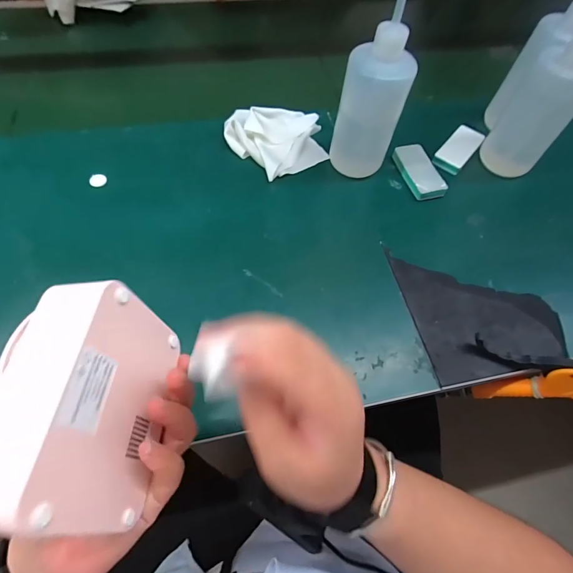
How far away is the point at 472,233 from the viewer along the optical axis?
469 mm

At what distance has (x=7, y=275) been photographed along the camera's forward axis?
39.2cm

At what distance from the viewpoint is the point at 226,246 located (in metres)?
0.431

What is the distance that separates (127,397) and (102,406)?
0.021 meters

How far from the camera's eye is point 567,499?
3.364ft

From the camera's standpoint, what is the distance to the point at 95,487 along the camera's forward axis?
190 mm

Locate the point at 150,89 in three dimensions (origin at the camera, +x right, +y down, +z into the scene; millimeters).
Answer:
(-318, -461, 835)

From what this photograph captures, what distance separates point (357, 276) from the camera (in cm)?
41.1

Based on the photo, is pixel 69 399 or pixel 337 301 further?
pixel 337 301

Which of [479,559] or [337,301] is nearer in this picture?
[479,559]

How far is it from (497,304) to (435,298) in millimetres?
68

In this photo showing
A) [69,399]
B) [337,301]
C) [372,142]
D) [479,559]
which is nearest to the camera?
[69,399]

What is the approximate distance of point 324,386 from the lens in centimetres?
19.1

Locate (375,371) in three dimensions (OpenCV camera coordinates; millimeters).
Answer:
(91, 87, 365)

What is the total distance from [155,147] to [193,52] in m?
0.439

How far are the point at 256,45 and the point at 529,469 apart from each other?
1526 millimetres

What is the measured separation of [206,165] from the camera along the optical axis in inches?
19.50

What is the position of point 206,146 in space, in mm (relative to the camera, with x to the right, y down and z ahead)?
(-116, -202, 514)

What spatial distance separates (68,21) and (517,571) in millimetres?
983

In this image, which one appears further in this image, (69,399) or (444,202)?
(444,202)

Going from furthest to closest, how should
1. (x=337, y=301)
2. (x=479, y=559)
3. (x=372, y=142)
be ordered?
1. (x=372, y=142)
2. (x=337, y=301)
3. (x=479, y=559)

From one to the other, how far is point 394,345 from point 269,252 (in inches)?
6.93

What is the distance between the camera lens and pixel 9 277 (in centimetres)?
39.1
